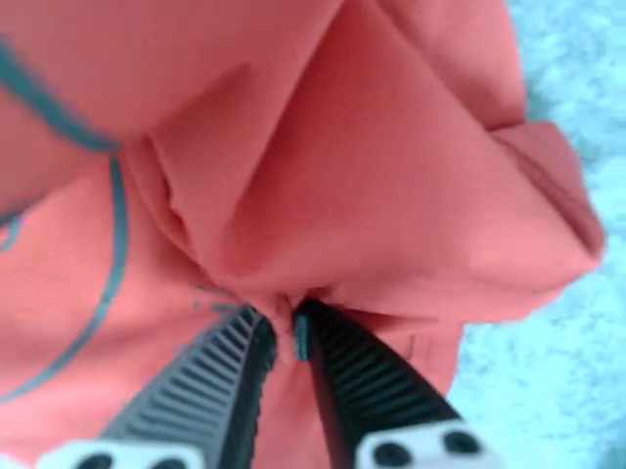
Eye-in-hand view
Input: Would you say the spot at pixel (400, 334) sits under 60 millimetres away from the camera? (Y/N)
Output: N
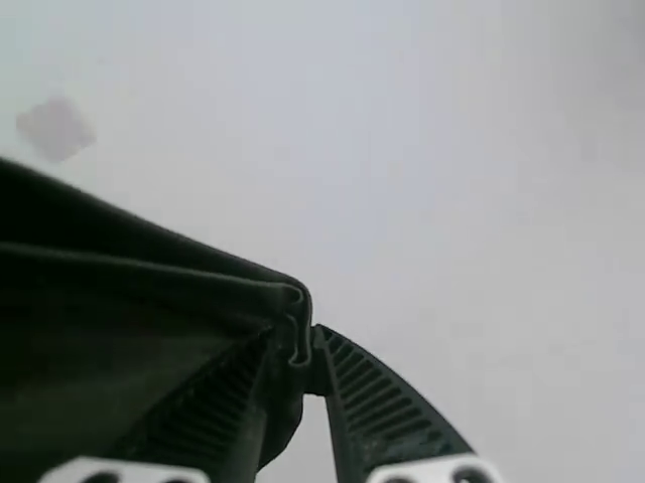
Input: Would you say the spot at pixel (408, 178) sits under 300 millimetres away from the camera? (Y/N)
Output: N
